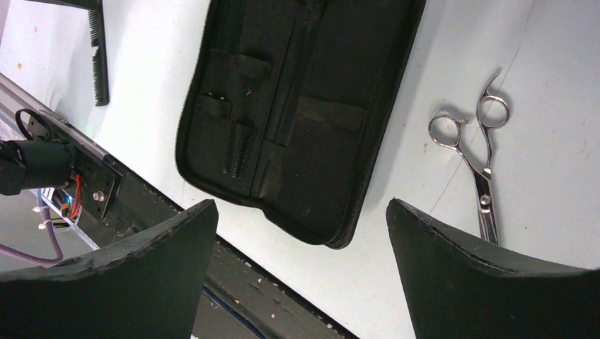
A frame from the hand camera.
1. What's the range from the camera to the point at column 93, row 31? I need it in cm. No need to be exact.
40
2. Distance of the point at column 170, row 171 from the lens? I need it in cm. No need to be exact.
36
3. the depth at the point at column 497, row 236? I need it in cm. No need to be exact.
24
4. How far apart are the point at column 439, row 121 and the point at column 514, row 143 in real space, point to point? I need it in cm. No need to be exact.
6
